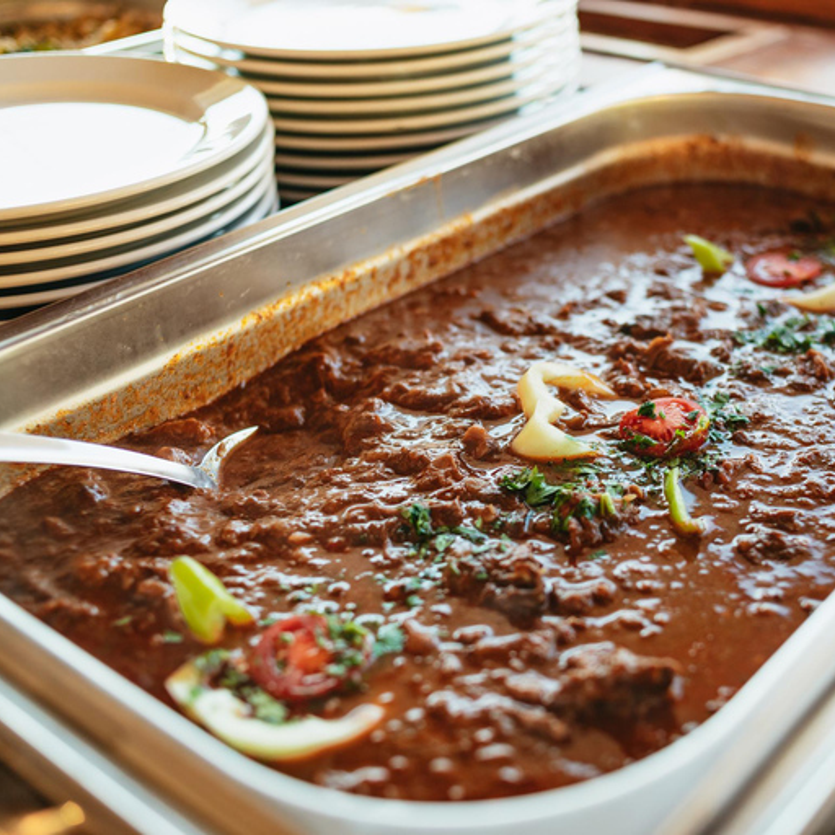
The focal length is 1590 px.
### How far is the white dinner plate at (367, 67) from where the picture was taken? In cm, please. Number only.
92.2

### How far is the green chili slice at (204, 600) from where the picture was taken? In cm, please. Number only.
66.1

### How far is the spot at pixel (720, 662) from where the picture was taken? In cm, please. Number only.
65.7

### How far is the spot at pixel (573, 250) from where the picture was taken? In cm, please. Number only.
99.6

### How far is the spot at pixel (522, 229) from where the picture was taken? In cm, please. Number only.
100.5

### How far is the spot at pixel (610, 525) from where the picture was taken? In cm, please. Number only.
72.7

